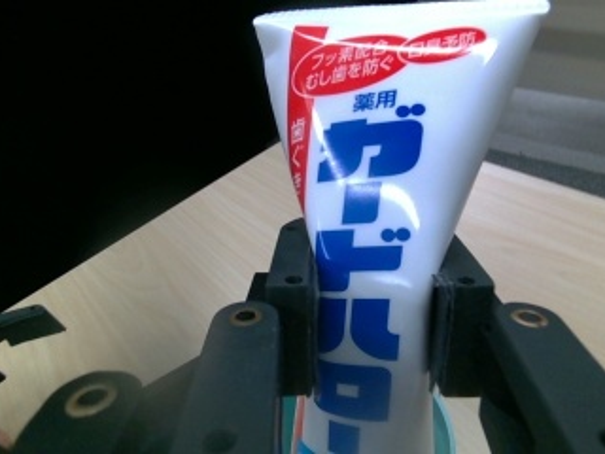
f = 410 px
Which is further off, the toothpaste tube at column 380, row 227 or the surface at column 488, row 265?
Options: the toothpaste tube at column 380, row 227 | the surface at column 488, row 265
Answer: the surface at column 488, row 265
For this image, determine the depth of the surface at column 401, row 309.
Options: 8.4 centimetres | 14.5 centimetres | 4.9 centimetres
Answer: 8.4 centimetres
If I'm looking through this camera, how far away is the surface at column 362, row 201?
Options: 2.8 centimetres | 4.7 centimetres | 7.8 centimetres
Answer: 7.8 centimetres
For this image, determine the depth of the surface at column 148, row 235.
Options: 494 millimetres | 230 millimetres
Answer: 494 millimetres
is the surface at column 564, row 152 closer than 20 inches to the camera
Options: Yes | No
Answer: No
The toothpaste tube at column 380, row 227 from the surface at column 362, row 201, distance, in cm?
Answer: 0.7 centimetres
